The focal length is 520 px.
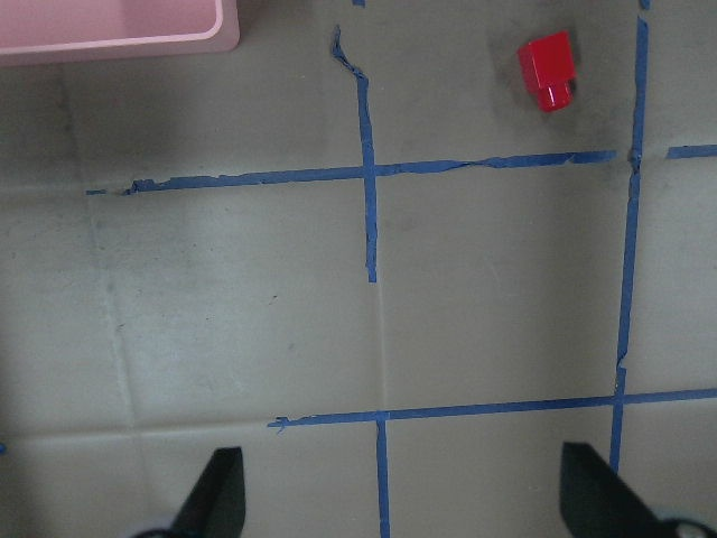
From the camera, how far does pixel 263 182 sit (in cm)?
46.2

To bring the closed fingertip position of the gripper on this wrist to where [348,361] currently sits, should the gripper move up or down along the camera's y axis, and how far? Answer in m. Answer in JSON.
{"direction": "down", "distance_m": 0.032}

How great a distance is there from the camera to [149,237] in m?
0.472

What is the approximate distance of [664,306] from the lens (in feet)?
1.632

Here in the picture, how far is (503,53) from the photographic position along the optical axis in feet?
1.440

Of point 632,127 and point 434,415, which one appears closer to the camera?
point 632,127

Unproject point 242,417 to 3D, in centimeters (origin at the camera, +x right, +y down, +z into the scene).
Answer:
(-11.7, 14.7, 51.8)

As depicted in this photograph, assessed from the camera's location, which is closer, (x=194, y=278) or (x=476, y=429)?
(x=194, y=278)

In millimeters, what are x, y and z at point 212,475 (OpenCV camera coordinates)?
(-37, 51, 128)

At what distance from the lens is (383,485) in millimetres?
539

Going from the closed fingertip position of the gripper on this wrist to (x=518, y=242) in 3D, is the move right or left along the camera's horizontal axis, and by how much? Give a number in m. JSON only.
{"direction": "right", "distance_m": 0.133}

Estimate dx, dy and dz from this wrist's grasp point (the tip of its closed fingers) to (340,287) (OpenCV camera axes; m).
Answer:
(-0.031, -0.040, 0.327)

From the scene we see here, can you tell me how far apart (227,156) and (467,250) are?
0.758ft

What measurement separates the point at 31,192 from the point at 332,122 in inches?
10.76

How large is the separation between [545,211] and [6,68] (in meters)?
0.480

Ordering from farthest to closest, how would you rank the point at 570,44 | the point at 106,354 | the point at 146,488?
the point at 146,488 > the point at 106,354 > the point at 570,44

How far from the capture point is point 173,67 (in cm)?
43.7

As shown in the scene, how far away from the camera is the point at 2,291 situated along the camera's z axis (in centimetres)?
48.2

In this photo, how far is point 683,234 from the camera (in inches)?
18.92

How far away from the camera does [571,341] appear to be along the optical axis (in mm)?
504

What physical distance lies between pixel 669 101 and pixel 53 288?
1.897 ft

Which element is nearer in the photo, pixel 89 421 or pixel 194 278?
pixel 194 278

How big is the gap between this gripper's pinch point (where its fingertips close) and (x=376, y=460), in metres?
0.397

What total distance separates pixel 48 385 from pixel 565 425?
0.513 m

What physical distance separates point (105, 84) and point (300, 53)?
0.167 metres

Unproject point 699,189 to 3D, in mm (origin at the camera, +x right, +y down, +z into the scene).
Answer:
(307, -72, 470)

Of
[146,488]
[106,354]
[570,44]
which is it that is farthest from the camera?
[146,488]
